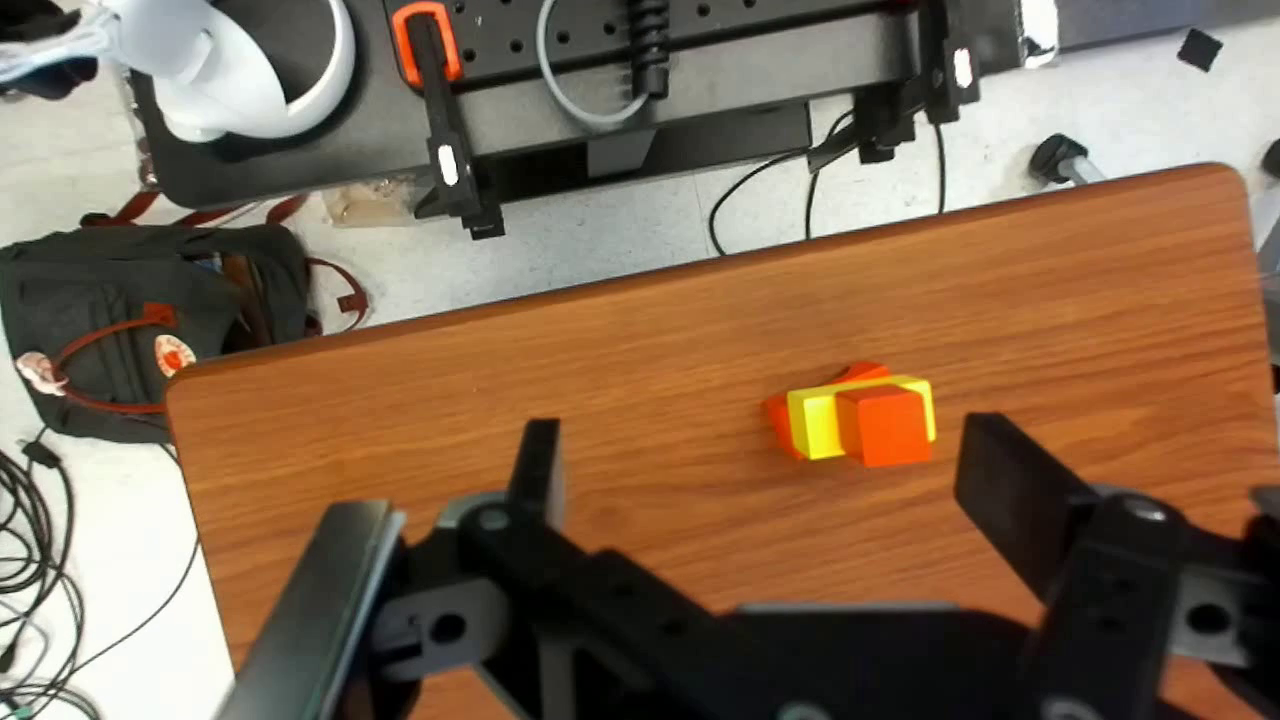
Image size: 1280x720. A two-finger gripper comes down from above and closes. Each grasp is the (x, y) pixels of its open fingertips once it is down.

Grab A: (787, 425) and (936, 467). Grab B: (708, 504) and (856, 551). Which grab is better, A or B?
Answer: A

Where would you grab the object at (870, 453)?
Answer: [[835, 369], [867, 478]]

